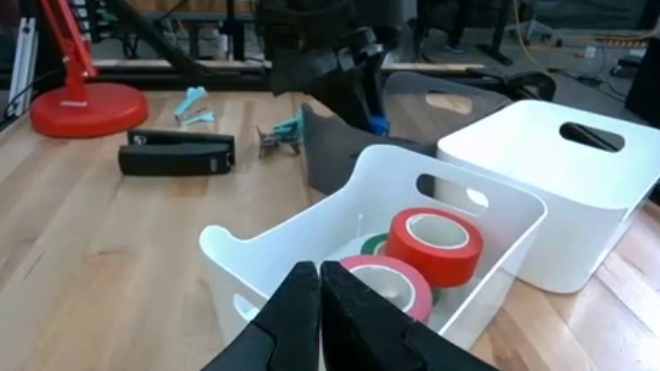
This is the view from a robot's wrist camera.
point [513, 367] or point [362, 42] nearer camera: Point [513, 367]
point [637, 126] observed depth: 46.1cm
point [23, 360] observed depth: 26.0cm
